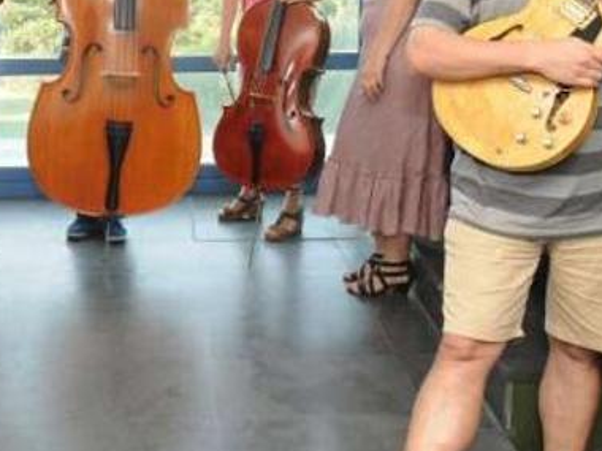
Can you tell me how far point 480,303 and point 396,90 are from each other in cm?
118

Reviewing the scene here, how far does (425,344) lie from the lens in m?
3.20

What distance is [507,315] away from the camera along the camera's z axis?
2088 mm

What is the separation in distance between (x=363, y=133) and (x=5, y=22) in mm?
2041

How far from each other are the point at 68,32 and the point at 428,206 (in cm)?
121

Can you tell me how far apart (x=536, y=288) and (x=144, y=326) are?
116 cm

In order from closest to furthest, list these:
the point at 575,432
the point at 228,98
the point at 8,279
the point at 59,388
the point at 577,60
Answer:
the point at 577,60 → the point at 575,432 → the point at 59,388 → the point at 8,279 → the point at 228,98

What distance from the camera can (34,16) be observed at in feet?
14.7

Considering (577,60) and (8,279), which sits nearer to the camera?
(577,60)

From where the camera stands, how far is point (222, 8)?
13.8 feet

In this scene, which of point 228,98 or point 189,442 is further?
point 228,98

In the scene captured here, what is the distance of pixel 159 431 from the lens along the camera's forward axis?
2.65 metres

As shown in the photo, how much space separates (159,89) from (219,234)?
107 centimetres

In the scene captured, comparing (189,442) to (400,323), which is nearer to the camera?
(189,442)

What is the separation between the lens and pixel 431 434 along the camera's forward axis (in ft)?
6.89

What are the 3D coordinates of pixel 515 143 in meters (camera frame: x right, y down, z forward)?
(0.38, -0.15, 1.96)

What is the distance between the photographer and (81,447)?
101 inches

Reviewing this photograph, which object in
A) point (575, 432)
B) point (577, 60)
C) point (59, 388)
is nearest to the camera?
point (577, 60)

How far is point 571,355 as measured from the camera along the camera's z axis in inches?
90.0

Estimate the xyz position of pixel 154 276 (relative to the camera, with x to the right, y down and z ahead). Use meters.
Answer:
(-0.51, 0.18, 3.69)

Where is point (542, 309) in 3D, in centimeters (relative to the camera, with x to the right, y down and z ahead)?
(66, 23, 305)

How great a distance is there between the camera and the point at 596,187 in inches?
79.5

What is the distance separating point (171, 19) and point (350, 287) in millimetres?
1062
